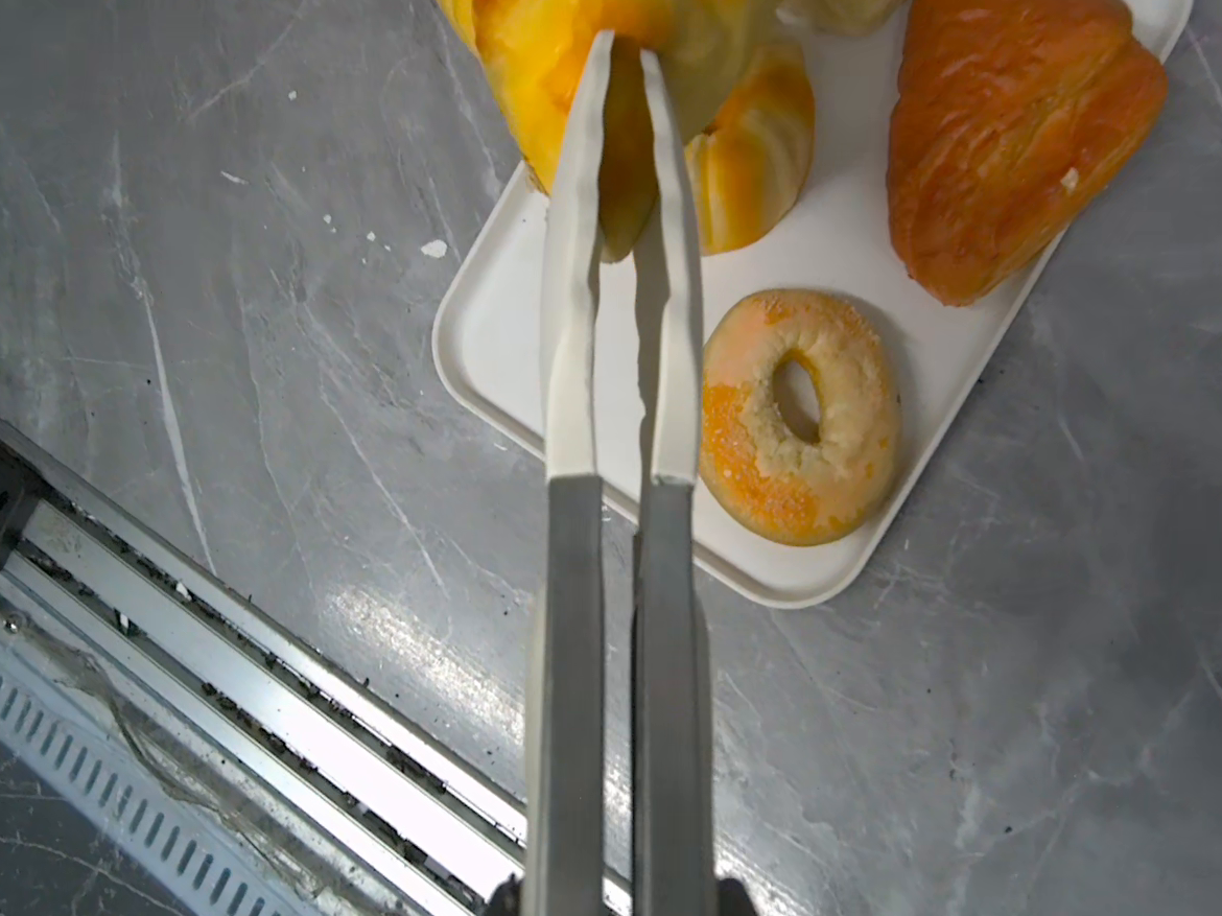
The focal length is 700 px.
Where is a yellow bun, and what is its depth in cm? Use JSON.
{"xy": [800, 490], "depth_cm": 26.9}
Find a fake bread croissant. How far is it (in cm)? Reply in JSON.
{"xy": [1030, 102], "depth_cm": 25.5}
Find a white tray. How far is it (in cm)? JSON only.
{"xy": [828, 251], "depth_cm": 30.9}
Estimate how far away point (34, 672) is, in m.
0.368
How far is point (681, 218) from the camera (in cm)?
9.6
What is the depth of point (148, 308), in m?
0.380
